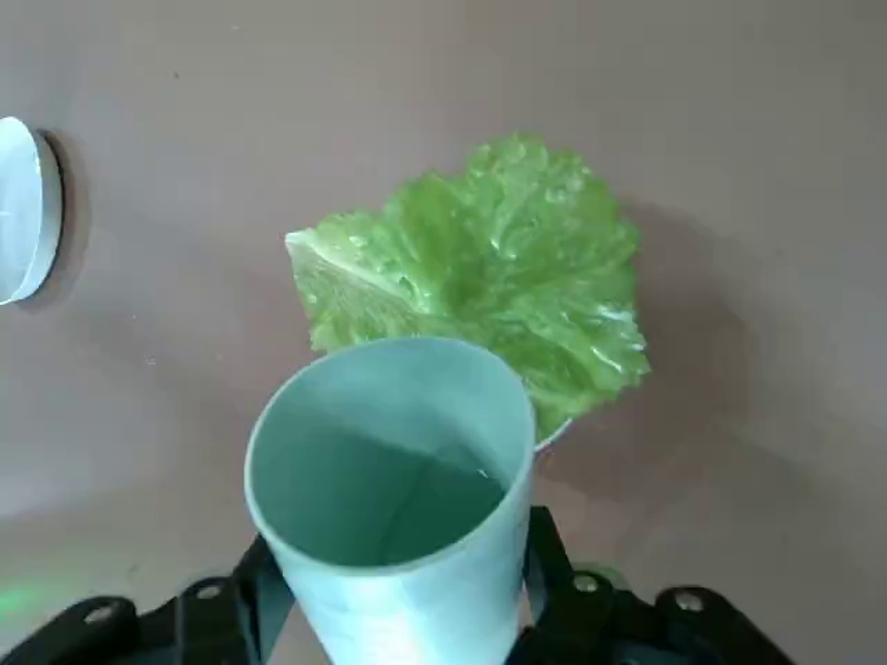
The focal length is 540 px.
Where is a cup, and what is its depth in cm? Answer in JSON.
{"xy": [390, 456], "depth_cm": 16.2}
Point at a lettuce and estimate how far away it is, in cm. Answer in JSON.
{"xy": [503, 255], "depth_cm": 20.5}
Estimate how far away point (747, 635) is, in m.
0.087
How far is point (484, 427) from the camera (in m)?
0.146
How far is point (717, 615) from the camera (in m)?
0.092
